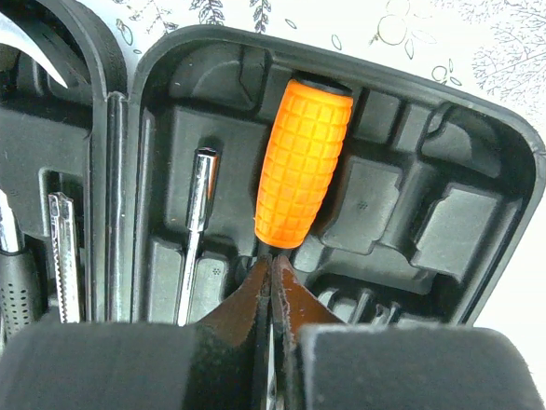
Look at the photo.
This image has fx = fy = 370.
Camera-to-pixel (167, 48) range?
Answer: The depth is 4 inches.
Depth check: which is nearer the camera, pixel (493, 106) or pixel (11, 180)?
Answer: It looks like pixel (493, 106) is nearer.
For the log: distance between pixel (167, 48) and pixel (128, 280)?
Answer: That's roughly 4 inches.
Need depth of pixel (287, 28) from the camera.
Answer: About 5 inches from the camera.
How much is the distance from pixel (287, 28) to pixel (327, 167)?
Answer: That's roughly 2 inches.
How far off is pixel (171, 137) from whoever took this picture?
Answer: Pixel (171, 137) sits about 6 inches away.
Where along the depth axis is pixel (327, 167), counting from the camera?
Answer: Around 5 inches.
